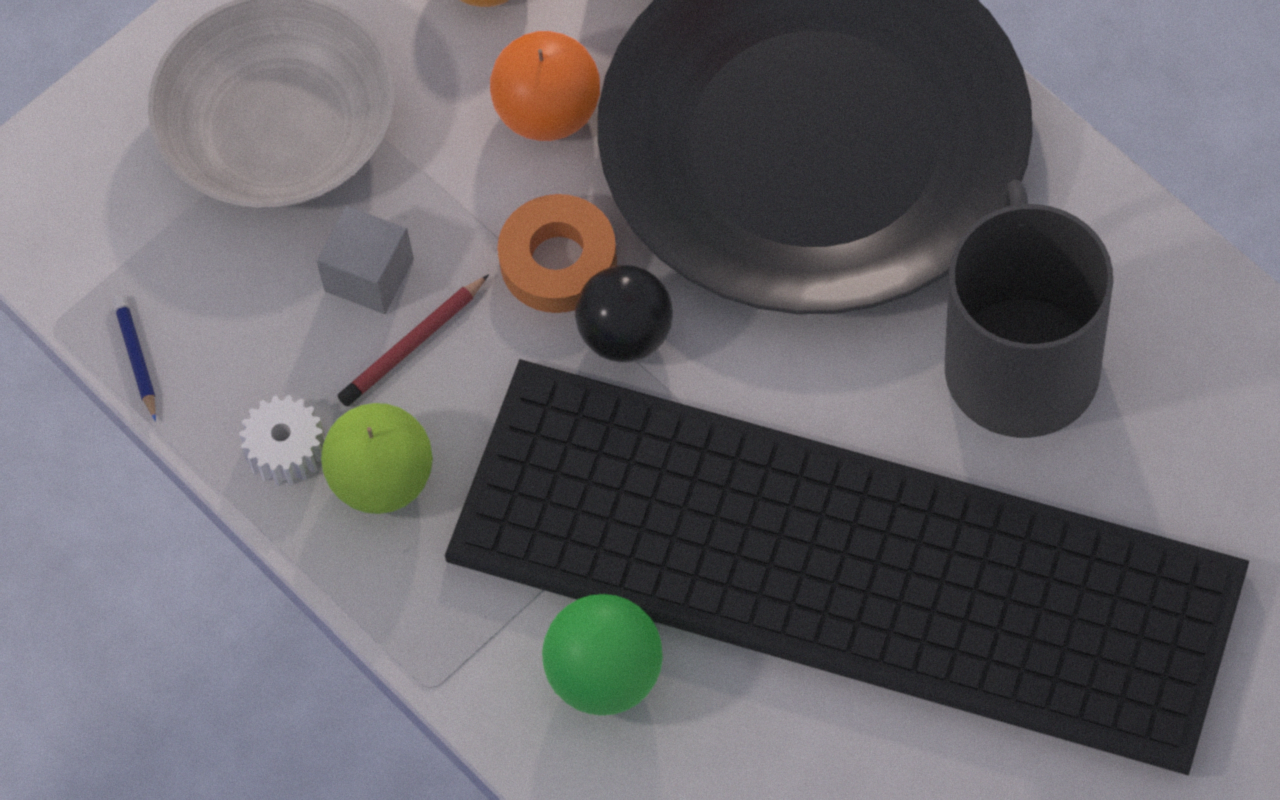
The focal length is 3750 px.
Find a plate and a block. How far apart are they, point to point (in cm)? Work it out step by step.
Plate: at (812, 143), depth ≈ 224.3 cm
Block: at (365, 259), depth ≈ 218.2 cm
Gap across the image ≈ 27.2 cm
Depth gap = 224.3 − 218.2 = 6.1 cm
Total distance = √(gap across the image² + depth gap²) = √(27.2² + 6.1²) = 27.9 cm
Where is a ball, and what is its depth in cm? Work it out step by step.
Pixel: (624, 313)
Edges: (575, 314), (672, 314)
Size in pixels = 672 − 575 = 97 px
Real size ≈ 5.6 cm
Depth = focal length × real size / size in pixels = 3750 × 5.6 / 97 = 216.5 cm
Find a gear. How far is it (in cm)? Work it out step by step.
Pixel: (277, 429)
Edges: (244, 454), (321, 426)
Size in pixels = √((321 − 244)² + (454 − 426)²) = 82 px
Real size ≈ 4.7 cm
Depth = focal length × real size / size in pixels = 3750 × 4.7 / 82 = 214.9 cm
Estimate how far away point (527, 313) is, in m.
2.206
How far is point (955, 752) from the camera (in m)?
2.076
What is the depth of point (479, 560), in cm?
212.3
